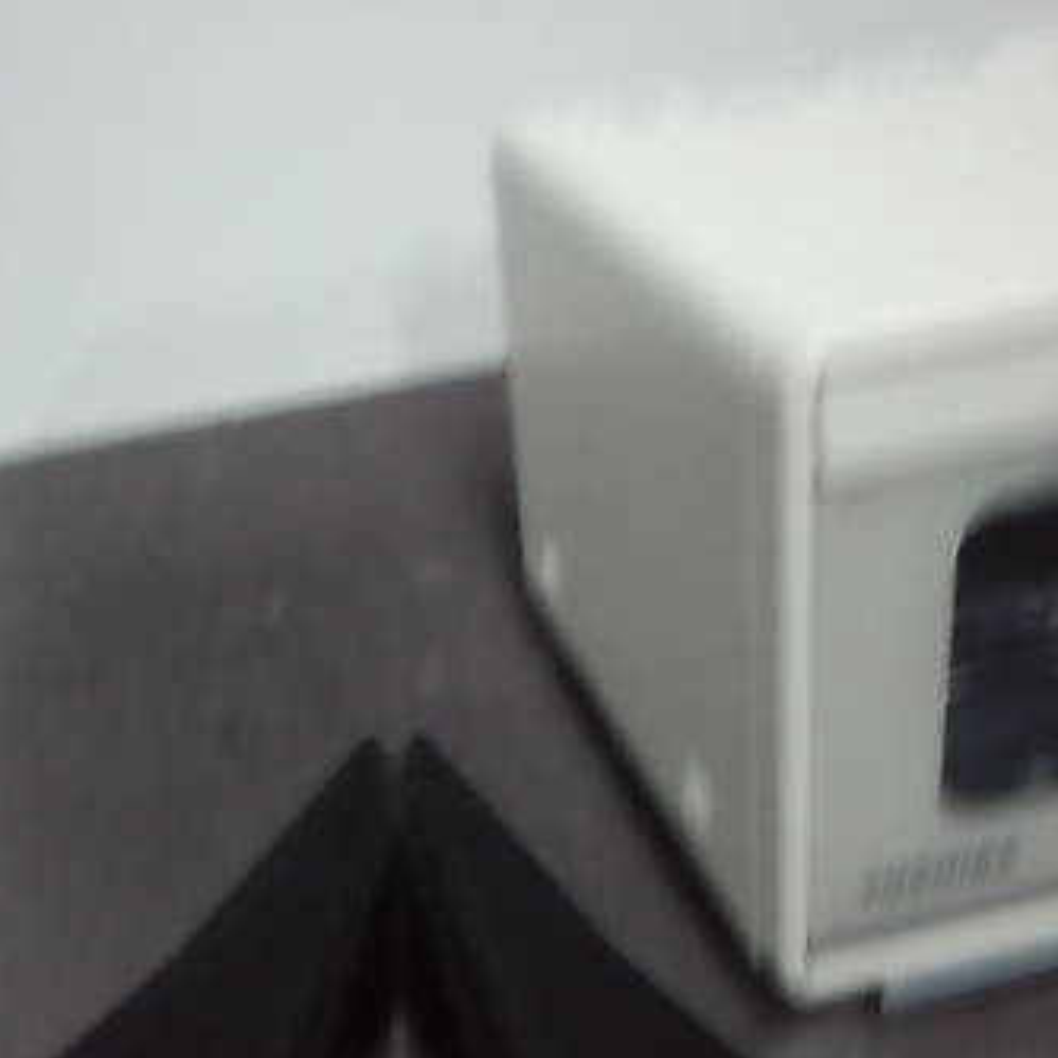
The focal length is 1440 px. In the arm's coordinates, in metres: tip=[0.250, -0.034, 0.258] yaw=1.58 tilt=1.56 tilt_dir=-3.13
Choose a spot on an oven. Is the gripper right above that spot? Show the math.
Oven: at (662, 462)
Where the gripper would land: below the image
Gap right in the image ≈ 0.053 m
Gap up in the image ≈ 0.220 m
Image right, in the arm's axes = (cos(yaw), sin(yaw)) = (cos(1.58), sin(1.58)) = (-0.009, 1.000)
Image up, in the arm's axes = (-sin(yaw), cos(yaw)) = (-1.000, -0.009)
Move = gap right × image right + gap up × image up = 0.053 × (-0.009, 1.000) + 0.220 × (-1.000, -0.009) = (-0.220, 0.051) m
Goal = tip + move = (0.250, -0.034) + (-0.220, 0.051) = (0.030, 0.017) m
Length of the move = √((-0.220)² + 0.051²) = 0.226 m
Lined up (within 0.02 m)? 0.226 ≥ 0.02, so no
